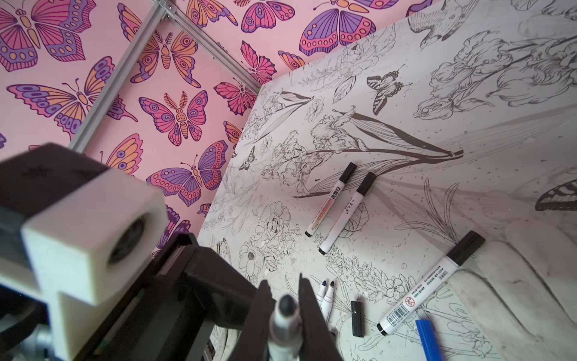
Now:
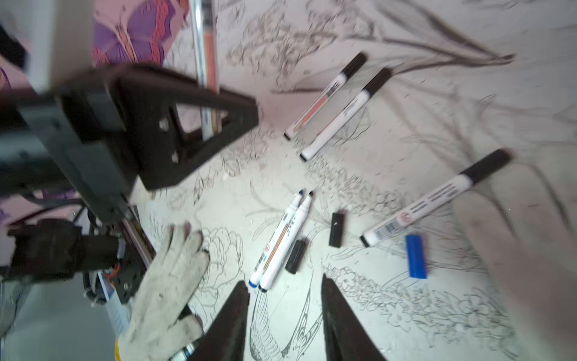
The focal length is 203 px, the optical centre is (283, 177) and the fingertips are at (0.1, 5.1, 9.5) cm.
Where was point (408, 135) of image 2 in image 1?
[400, 223]
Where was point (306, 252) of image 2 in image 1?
[337, 343]
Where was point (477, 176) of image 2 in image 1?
[460, 257]
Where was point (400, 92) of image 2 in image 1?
[386, 188]
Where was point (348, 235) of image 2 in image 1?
[369, 323]
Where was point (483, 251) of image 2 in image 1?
[490, 333]
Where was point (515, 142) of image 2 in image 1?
[486, 222]
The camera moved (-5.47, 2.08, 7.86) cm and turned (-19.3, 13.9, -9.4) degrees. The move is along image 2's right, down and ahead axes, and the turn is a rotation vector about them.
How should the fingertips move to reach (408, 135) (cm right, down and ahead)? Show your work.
Same point in image 1: (400, 223)
Lens distortion: small
Without the rotation = (400, 223) rotated by (19.3, -13.9, 9.4) degrees = (337, 165)
Disparity in x = 337 − 408 = -71 px
Pixels from centre = 337 − 283 = 54 px
Depth = (focal length × move right − pixels from centre × move ahead) / disparity = (203 × (-5.47) − 54 × 7.86) / (-71) = (-1110.41 − 424.44) / (-71) = -1534.85 / (-71) = 21.6 cm
Right of the camera ≈ 13.4 cm
Down from the camera ≈ -4.1 cm
Offset = (right, down, depth) − fingertips = (13.4, -4.1, 21.6) − (0.1, 5.1, 9.5) = (13.3, -9.2, 12.1) cm
Between the fingers? no
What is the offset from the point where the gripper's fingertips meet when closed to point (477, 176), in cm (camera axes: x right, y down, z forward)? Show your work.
Same point in image 1: (460, 257)
Lens distortion: small
Without the rotation = (460, 257) rotated by (19.3, -13.9, 9.4) degrees = (371, 197)
Disparity in x = 371 − 477 = -106 px
Pixels from centre = 371 − 283 = 88 px
Depth = (focal length × move right − pixels from centre × move ahead) / disparity = (203 × (-5.47) − 88 × 7.86) / (-106) = (-1110.41 − 691.68) / (-106) = -1802.09 / (-106) = 17.0 cm
Right of the camera = (x − centre x) × depth / focal length = (477 − 283) × 17.0 / 203 = 16.2 cm
Down from the camera = (y − centre y) × depth / focal length = (176 − 177) × 17.0 / 203 = -0.1 cm
Offset = (right, down, depth) − fingertips = (16.2, -0.1, 17.0) − (0.1, 5.1, 9.5) = (16.1, -5.2, 7.5) cm
Between the fingers? no
